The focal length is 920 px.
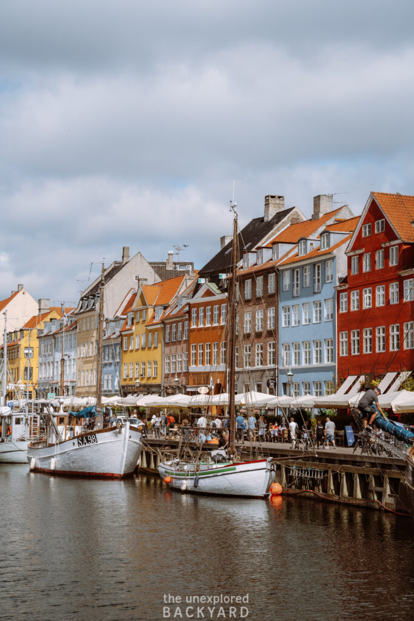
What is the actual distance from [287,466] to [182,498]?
191 inches

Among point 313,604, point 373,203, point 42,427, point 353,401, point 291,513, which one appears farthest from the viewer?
point 42,427

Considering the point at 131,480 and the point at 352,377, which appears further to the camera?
the point at 352,377

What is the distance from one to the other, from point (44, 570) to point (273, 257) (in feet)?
172

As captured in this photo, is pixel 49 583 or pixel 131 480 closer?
pixel 49 583

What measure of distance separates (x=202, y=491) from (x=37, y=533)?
38.5 ft

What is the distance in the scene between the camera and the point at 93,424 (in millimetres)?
54750

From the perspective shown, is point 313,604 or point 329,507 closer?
point 313,604

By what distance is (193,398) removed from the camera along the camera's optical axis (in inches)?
2249

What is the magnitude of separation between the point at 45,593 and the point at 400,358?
126 ft

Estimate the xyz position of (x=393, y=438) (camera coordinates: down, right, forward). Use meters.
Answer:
(4.38, 6.40, 31.62)

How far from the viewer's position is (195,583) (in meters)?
21.9

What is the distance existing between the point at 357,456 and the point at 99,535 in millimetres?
11136

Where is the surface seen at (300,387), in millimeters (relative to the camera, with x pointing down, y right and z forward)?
(5617, 6829, 67000)

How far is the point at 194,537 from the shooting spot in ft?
94.6

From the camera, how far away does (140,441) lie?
5028 centimetres

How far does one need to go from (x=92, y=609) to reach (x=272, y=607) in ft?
12.6

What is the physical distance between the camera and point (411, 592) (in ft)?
68.0

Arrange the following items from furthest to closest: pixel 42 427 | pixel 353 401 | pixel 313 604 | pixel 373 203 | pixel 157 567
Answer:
pixel 42 427 → pixel 373 203 → pixel 353 401 → pixel 157 567 → pixel 313 604

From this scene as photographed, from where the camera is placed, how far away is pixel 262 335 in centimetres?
7288

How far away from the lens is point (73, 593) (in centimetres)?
2094

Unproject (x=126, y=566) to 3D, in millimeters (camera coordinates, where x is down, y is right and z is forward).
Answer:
(6702, -2110, 24125)

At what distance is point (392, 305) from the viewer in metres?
57.3
